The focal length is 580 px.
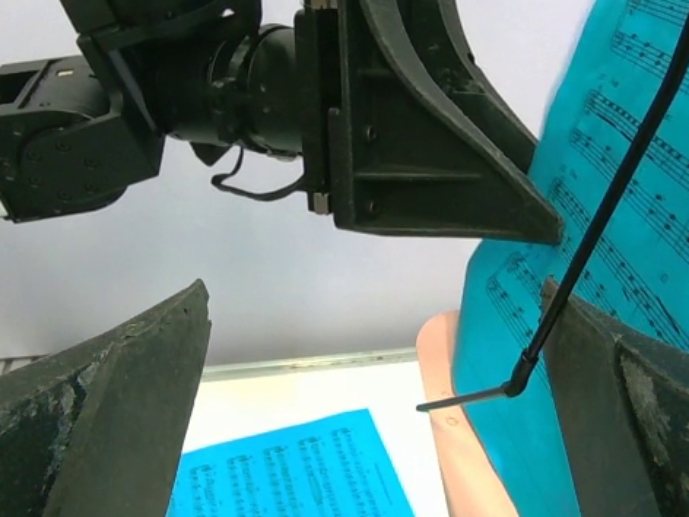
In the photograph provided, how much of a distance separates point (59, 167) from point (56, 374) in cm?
20.2

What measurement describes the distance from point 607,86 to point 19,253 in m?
0.685

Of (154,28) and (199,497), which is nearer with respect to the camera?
(154,28)

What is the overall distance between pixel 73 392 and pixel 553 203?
167 millimetres

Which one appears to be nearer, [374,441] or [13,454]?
[13,454]

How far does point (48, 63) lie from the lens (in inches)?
11.84

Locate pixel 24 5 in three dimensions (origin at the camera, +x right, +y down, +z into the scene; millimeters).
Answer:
(-287, -228, 524)

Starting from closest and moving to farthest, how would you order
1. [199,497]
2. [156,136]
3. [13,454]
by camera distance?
[13,454]
[156,136]
[199,497]

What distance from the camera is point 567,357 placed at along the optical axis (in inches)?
4.83

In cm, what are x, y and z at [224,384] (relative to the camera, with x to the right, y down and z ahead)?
(-15.5, 16.4, 77.5)

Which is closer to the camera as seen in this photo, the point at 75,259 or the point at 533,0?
the point at 533,0

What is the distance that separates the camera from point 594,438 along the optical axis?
0.350ft

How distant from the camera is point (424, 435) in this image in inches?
28.76

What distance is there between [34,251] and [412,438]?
50.1 centimetres

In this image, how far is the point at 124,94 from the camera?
10.33 inches

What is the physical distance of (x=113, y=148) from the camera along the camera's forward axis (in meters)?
0.265

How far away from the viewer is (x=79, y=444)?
3.69 inches

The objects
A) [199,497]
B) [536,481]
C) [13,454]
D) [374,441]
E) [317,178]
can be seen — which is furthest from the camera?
[374,441]

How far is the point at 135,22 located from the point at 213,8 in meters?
0.033

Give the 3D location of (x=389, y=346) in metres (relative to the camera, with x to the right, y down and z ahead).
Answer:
(0.070, 0.134, 0.885)

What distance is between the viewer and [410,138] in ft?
0.715

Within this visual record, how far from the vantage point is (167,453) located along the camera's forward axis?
128mm

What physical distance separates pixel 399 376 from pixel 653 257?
670 millimetres
